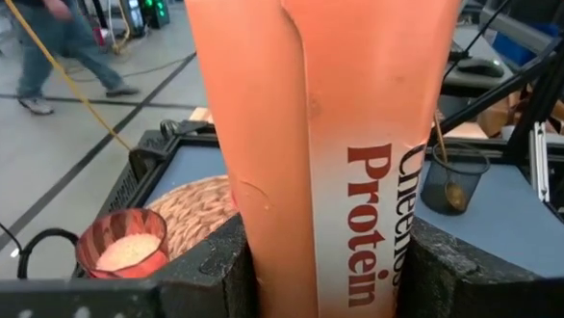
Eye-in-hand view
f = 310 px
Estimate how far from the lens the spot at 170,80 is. approx. 311.8 cm
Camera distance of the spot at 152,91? approx. 291.3 cm
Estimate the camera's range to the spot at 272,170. approx. 6.2 cm
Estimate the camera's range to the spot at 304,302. approx. 7.5 cm
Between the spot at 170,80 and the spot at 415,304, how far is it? approx. 334.6 cm
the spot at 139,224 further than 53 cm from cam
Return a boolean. false
